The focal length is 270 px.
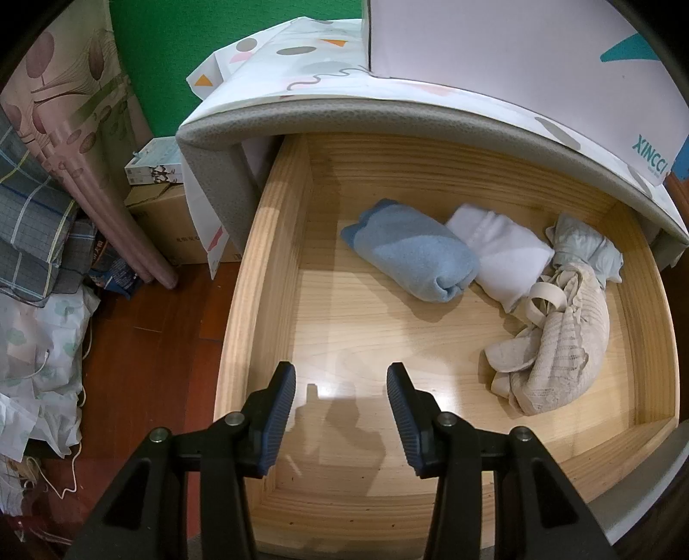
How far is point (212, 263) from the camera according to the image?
25.7cm

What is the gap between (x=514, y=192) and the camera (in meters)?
0.221

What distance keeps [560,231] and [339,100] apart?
25.0cm

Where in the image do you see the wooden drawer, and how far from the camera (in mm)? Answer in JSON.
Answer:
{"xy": [275, 275], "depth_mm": 148}

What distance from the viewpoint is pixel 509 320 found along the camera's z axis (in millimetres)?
187

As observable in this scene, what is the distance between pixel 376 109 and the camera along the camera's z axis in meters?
0.089

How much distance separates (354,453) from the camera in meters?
0.154

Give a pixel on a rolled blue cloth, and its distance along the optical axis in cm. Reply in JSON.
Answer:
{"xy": [413, 250], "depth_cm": 16.1}

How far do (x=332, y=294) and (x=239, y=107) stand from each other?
0.144 m

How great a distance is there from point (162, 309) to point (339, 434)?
60.0cm

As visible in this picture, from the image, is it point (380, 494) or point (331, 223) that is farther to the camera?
point (331, 223)

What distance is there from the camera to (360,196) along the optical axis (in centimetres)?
24.0

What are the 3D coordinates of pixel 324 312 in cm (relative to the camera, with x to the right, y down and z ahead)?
(-1.2, 1.2, 19.5)

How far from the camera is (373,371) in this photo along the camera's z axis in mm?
177

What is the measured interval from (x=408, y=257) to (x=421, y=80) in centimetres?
10.9

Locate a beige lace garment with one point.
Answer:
[554,348]

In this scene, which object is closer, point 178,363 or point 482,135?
point 482,135

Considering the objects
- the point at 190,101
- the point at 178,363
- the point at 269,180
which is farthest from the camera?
the point at 178,363

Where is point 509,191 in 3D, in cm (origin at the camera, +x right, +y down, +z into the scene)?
(18.0, -11.1, 22.2)

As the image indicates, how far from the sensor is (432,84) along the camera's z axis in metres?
0.097
